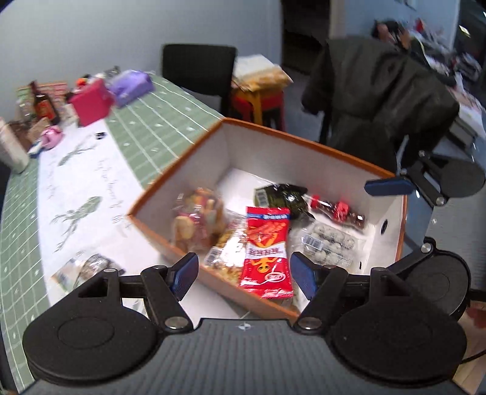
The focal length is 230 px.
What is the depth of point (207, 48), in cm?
63.9
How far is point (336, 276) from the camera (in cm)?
9.0
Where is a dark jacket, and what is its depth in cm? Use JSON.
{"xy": [378, 96], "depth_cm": 51.3}
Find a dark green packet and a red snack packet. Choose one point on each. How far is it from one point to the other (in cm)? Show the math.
Dark green packet: at (277, 195), depth ≈ 36.0 cm
Red snack packet: at (265, 276), depth ≈ 25.4 cm
Difference in the image plane ≈ 10.1 cm
Depth difference = 36.0 - 25.4 = 10.6 cm
Distance = sqrt(difference in the image plane^2 + depth difference^2) = sqrt(10.1^2 + 10.6^2) = 14.6 cm
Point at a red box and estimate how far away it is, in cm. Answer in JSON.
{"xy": [93, 103], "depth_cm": 59.0}
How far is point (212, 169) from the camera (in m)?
0.38
